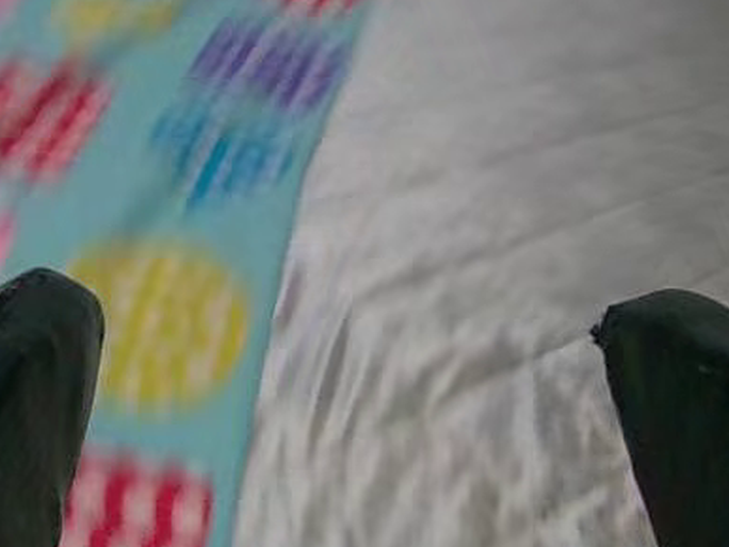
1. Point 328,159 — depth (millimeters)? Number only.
677
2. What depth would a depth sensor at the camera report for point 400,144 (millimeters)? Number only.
722
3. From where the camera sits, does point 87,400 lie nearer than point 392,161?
Yes
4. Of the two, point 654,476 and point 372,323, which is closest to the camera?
point 654,476
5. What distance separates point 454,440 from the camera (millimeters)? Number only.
505
